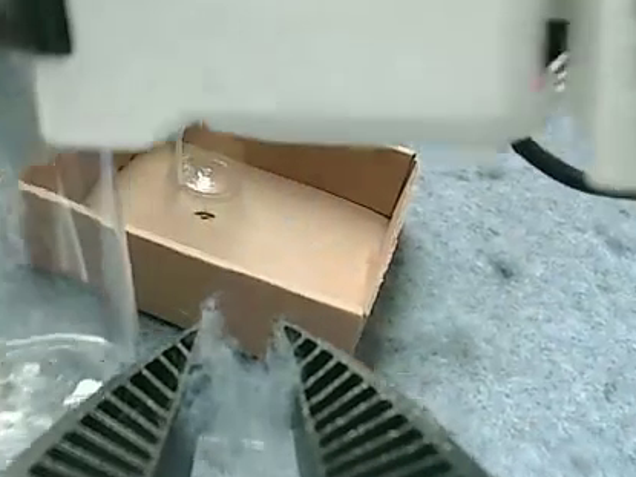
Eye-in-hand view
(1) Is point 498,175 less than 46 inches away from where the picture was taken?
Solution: Yes.
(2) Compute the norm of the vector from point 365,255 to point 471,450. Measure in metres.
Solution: Estimated: 0.121 metres.
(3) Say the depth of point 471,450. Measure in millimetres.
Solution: Close to 279 millimetres.
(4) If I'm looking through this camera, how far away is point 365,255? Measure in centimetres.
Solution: Somewhere near 36.8 centimetres.
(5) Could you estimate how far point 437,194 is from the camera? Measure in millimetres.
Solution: 439 millimetres or so.
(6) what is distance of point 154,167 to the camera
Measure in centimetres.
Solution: Maybe 38.6 centimetres.
